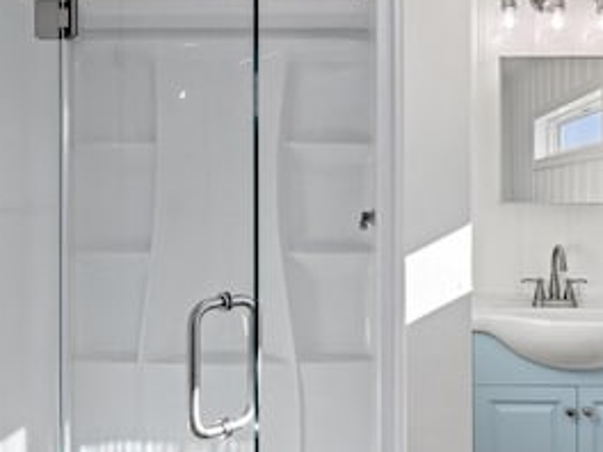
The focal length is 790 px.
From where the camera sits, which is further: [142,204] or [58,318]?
[58,318]

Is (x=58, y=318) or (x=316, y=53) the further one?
(x=316, y=53)

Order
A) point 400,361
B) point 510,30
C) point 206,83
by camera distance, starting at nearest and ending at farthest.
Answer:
point 206,83
point 400,361
point 510,30

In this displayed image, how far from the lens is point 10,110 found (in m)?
2.21

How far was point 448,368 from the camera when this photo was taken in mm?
1755

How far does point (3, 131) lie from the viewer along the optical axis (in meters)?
2.27

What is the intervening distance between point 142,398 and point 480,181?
6.03 ft

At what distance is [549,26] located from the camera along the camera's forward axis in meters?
2.95

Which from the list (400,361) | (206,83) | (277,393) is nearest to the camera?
(206,83)

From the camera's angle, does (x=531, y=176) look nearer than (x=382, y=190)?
No

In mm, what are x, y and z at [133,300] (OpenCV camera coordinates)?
(-325, 144, 1578)

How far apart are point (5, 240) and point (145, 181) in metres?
0.86

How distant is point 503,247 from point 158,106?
186 centimetres

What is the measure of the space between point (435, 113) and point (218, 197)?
55 centimetres

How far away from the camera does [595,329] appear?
2423mm

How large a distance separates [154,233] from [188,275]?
106 mm

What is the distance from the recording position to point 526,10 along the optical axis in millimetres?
2955

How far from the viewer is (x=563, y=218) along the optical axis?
300cm

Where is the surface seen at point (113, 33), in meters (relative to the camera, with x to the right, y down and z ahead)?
(-0.38, -0.39, 1.63)

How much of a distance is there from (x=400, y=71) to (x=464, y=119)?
18 centimetres

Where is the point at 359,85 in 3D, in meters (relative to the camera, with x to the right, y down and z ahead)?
(0.18, -0.42, 2.32)

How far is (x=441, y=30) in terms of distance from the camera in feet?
5.69

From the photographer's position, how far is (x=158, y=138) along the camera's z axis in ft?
5.00
